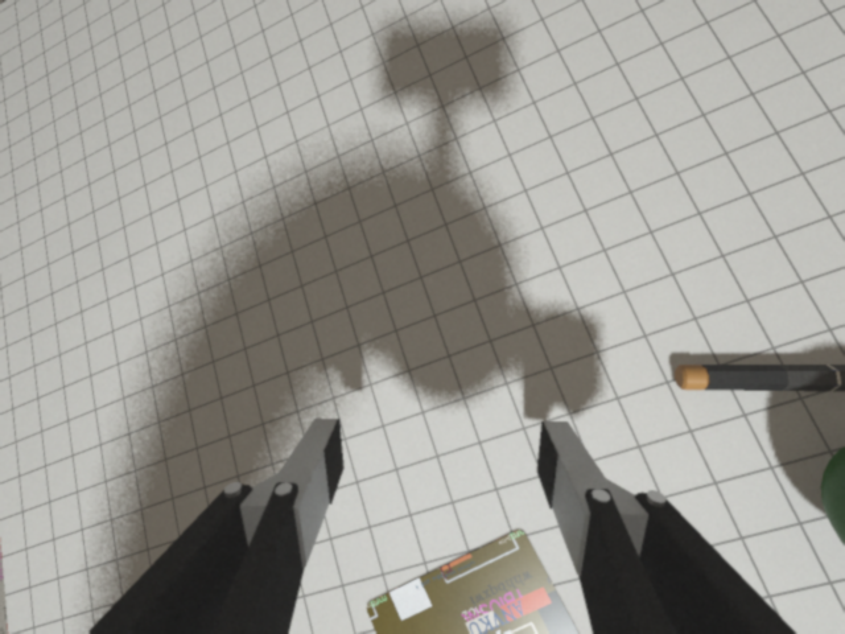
**Question:** What distance along the pointing axis separates the jaws from the pencil?
**Answer:** 1.5cm

**Question:** Gripper fingertips — closer to the card or the spot at <93, 260>?
Options: the spot at <93, 260> | the card
**Answer:** the card

**Question:** What distance separates the spot at <637, 427> from the camera?
Options: 95.3cm | 30.0cm | 16.8cm | 53.5cm
**Answer:** 16.8cm

**Question:** From the tips of the fingers, how far forward along the approach axis is the spot at <641, 398>?
Options: 12.5cm | 5.7cm | 2.6cm | 1.2cm
**Answer:** 2.6cm

